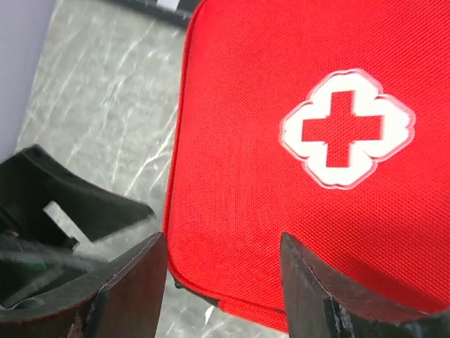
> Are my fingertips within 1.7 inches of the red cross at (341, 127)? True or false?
false
